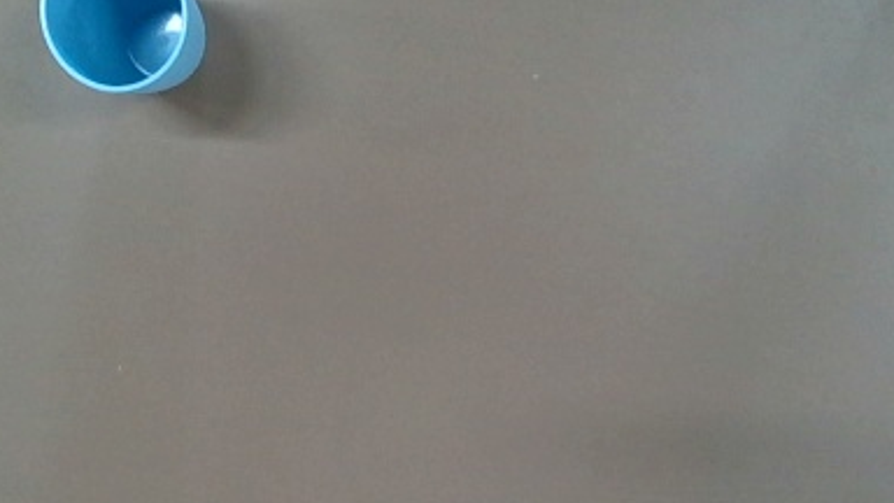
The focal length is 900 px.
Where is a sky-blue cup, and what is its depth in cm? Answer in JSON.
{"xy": [119, 17], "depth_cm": 55.4}
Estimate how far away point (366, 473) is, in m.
0.63
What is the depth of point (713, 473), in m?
0.62
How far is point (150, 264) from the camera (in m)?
0.61
